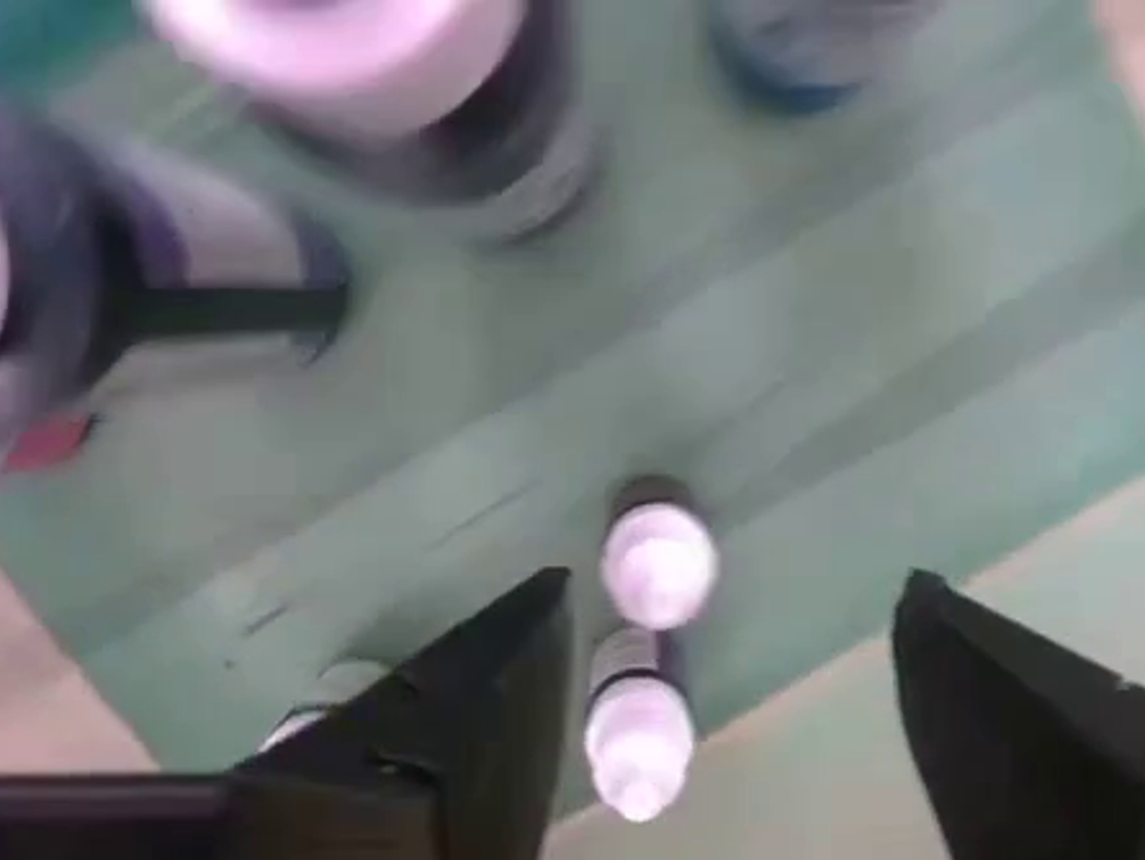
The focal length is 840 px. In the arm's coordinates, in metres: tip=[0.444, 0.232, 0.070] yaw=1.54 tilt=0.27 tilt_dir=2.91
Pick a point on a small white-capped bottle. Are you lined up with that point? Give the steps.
Small white-capped bottle: pixel (657, 544)
Where the gripper would land: (709, 541)
Gap right in the picture ≈ -0.011 m
Gap up in the picture ≈ 0.006 m
Picture right, in the arm's axes = (cos(yaw), sin(yaw)) = (cos(1.54), sin(1.54)) = (0.031, 1.000)
Picture up, in the arm's axes = (-sin(yaw), cos(yaw)) = (-1.000, 0.031)
Move = gap right × picture right + gap up × picture up = -0.011 × (0.031, 1.000) + 0.006 × (-1.000, 0.031) = (-0.006, -0.011) m
New position = tip + move = (0.444, 0.232) + (-0.006, -0.011) = (0.438, 0.221) m
Length of the move = √((-0.006)² + (-0.011)²) = 0.013 m
Lined up (within 0.02 m)? 0.013 < 0.02, so yes
